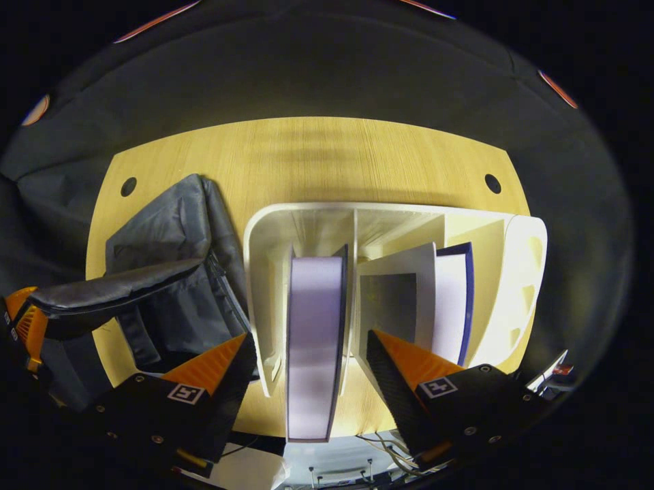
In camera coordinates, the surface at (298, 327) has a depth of 10.5 centimeters.
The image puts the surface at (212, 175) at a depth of 35.7 centimeters.
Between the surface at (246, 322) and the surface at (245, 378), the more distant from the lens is the surface at (246, 322).
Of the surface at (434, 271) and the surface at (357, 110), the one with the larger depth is the surface at (357, 110).
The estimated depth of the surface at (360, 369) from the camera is 31.9 centimeters.
